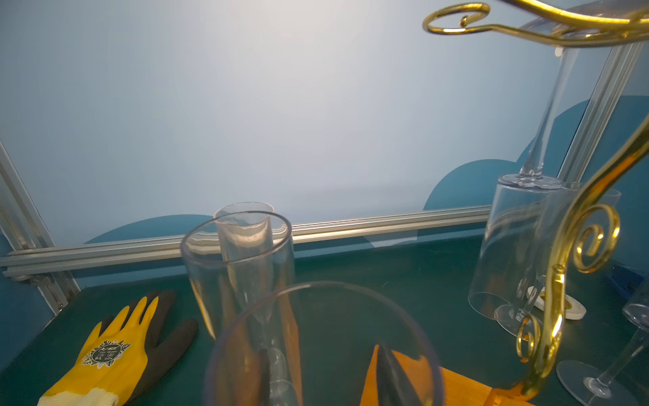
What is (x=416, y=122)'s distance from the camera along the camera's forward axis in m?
0.47

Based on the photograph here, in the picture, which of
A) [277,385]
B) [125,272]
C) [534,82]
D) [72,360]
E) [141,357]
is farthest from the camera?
[534,82]

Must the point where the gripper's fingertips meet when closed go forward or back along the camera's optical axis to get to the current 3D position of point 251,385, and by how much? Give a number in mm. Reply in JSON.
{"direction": "back", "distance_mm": 19}

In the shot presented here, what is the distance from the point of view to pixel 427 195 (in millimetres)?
554

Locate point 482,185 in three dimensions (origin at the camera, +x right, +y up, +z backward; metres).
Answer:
(0.418, 0.099, -0.582)

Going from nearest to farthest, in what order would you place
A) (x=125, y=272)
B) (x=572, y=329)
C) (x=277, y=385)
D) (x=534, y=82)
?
(x=277, y=385), (x=572, y=329), (x=125, y=272), (x=534, y=82)

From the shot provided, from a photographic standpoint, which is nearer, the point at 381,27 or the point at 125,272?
the point at 381,27

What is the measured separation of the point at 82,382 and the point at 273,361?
30.6cm

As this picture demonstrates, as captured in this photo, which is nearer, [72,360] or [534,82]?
[72,360]

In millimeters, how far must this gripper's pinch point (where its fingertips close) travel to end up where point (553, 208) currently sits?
212

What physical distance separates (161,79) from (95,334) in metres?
0.35

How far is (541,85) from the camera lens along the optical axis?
50.5cm

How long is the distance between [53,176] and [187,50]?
11.11 inches

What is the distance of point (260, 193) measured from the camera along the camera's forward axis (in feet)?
1.48

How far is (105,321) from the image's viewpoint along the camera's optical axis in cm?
33.0

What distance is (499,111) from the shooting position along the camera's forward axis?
50.8 cm

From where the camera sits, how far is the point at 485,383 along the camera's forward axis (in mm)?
283

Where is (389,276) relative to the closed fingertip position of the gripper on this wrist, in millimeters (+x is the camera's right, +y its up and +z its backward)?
(144, -43, -369)

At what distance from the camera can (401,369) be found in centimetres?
8.7

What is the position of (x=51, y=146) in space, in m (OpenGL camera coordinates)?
(-0.409, 0.117, -0.347)

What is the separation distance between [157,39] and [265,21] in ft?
0.52

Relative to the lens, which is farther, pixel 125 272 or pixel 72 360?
pixel 125 272

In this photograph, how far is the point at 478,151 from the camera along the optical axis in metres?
0.54

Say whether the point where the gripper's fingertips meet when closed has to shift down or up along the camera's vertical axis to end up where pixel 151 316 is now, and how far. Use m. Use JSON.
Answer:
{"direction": "down", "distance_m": 0.068}

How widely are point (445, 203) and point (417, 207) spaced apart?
3.05 inches

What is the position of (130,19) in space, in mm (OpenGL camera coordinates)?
(-259, 267, -314)

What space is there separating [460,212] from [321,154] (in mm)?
363
